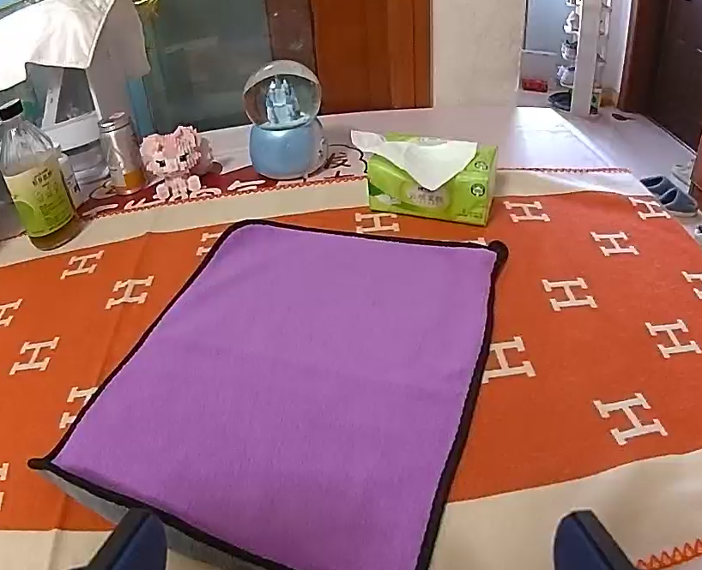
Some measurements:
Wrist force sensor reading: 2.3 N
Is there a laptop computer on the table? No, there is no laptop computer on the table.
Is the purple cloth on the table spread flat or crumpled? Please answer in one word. Flat
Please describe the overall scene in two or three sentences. A purple cloth with a dark border lies on a table covered by an orange and cream cloth patterned with the letter H. Behind it are a green tissue box, a snow globe with a blue base, a pink figurine and a glass bottle with a dark cap. Footwear is visible on the floor and on a rack in the background.
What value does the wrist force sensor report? 2.3 N
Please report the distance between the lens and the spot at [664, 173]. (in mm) 2285
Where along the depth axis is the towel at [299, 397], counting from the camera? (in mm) 387
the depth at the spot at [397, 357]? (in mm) 411
